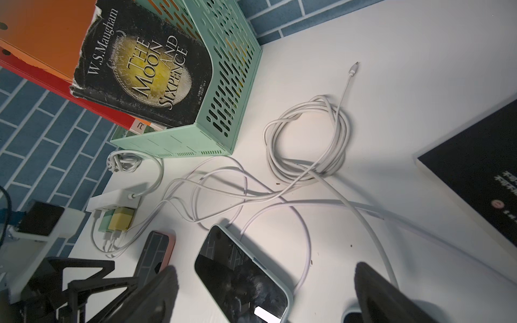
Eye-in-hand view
How far does the phone at (x=252, y=296) sit to either side of the jaws? Use meters.
Answer: left 0.012
wrist camera vertical offset from the gripper's centerline to the phone at (x=252, y=296)
Use meters.
Answer: down 0.129
From the tips of the fingers, how far forward along the approach axis is the phone at (x=252, y=296)? Use meters.
Answer: 0.062
